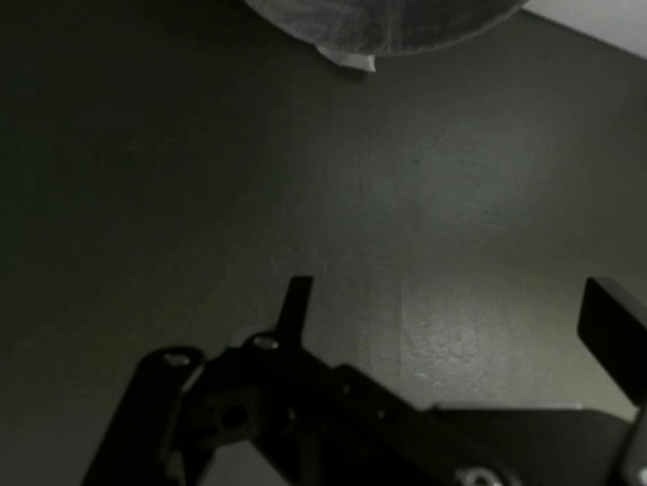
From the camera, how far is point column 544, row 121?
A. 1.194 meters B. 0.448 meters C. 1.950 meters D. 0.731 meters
D
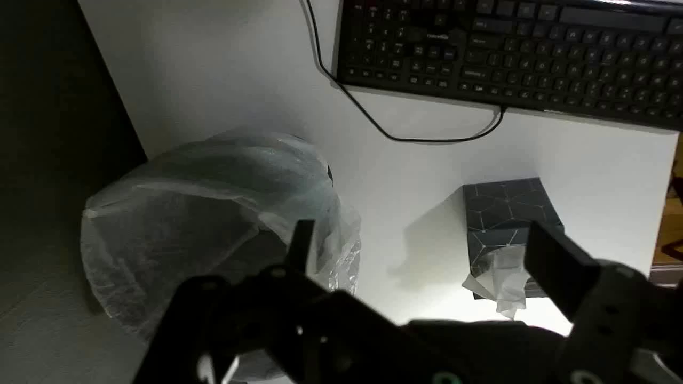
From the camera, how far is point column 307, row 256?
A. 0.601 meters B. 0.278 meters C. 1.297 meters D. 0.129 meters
D
